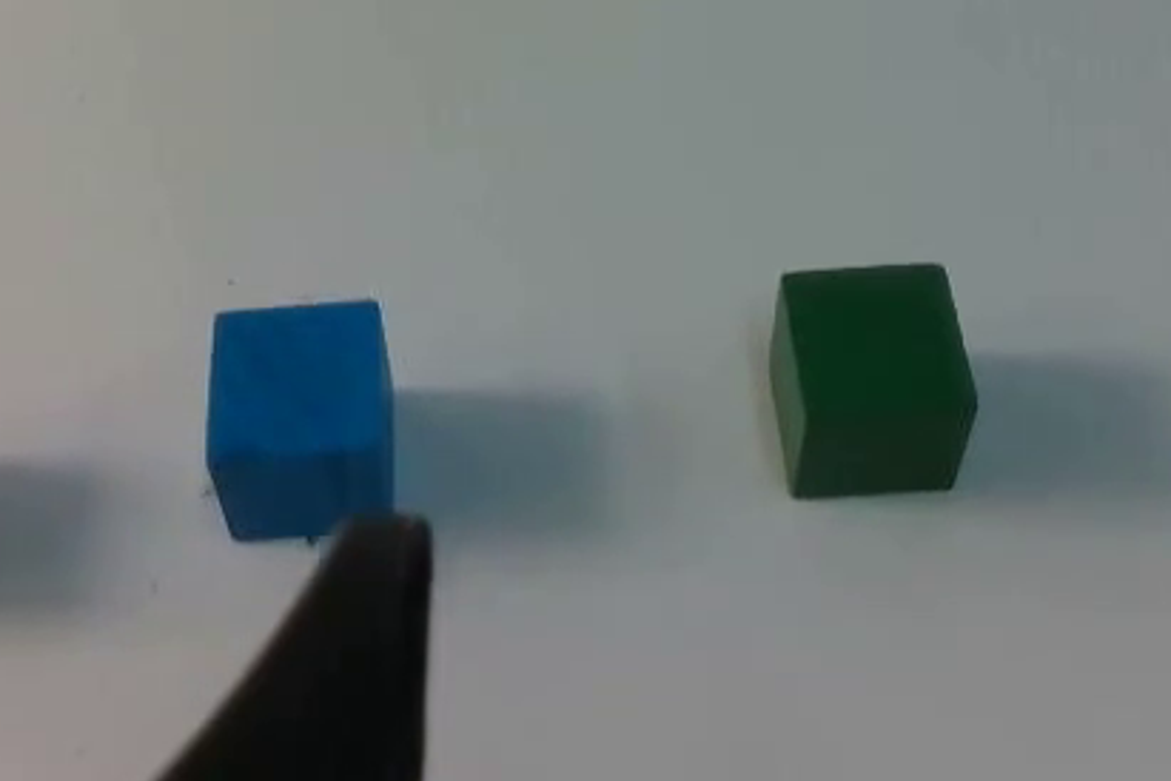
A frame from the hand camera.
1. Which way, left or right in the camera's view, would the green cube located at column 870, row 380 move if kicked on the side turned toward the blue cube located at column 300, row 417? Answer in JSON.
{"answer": "right"}
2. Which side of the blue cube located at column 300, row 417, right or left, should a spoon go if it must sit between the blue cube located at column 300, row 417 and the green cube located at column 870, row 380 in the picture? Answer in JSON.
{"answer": "right"}
